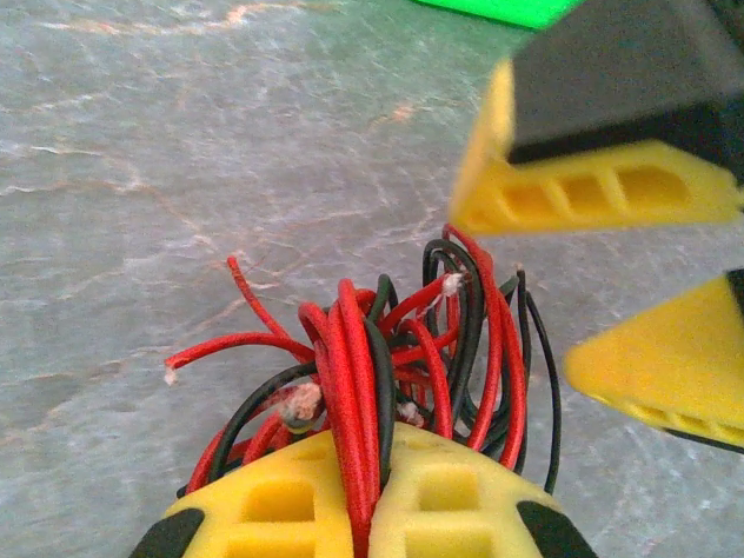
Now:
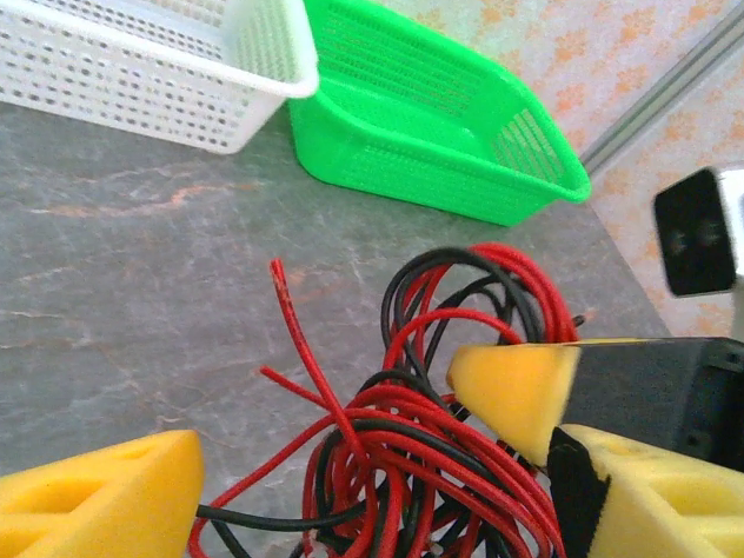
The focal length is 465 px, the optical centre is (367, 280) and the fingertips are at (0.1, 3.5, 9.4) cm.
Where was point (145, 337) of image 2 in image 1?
[213, 181]
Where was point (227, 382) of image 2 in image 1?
[331, 238]
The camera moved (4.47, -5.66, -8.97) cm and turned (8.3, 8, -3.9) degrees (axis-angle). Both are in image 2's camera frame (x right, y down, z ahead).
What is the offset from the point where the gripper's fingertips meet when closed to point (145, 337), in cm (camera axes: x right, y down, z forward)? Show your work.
Same point in image 1: (213, 181)
Lens distortion: small
Without the rotation = (213, 181) rotated by (-8.3, -8, 3.9) degrees = (147, 233)
Parallax in y = 233 - 337 = -104 px
Pixels from centre = 233 - 280 = -47 px
Depth = (focal length * move down - pixels from centre * move ahead) / parallax = (465 * (-5.66) - (-47) * (-8.97)) / (-104) = (-2631.9 - 421.59) / (-104) = -3053.49 / (-104) = 29.4 cm
Right of the camera = (x - centre x) * depth / focal length = (145 - 367) * 29.4 / 465 = -14.0 cm
Down from the camera = (y - centre y) * depth / focal length = (337 - 280) * 29.4 / 465 = 3.6 cm
Offset = (right, down, depth) - fingertips = (-14.0, 3.6, 29.4) - (0.1, 3.5, 9.4) = (-14.1, 0.1, 20.0) cm
Would the fingertips close on that exact spot? no
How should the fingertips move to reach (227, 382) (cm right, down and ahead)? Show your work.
Same point in image 1: (331, 238)
Lens distortion: small
Without the rotation = (331, 238) rotated by (-8.3, -8, 3.9) degrees = (265, 301)
Parallax in y = 301 - 382 = -81 px
Pixels from centre = 301 - 280 = 21 px
Depth = (focal length * move down - pixels from centre * move ahead) / parallax = (465 * (-5.66) - 21 * (-8.97)) / (-81) = (-2631.9 - (-188.37)) / (-81) = -2443.53 / (-81) = 30.2 cm
Right of the camera = (x - centre x) * depth / focal length = (227 - 367) * 30.2 / 465 = -9.1 cm
Down from the camera = (y - centre y) * depth / focal length = (382 - 280) * 30.2 / 465 = 6.6 cm
Offset = (right, down, depth) - fingertips = (-9.1, 6.6, 30.2) - (0.1, 3.5, 9.4) = (-9.2, 3.1, 20.8) cm
Would the fingertips close on that exact spot? no
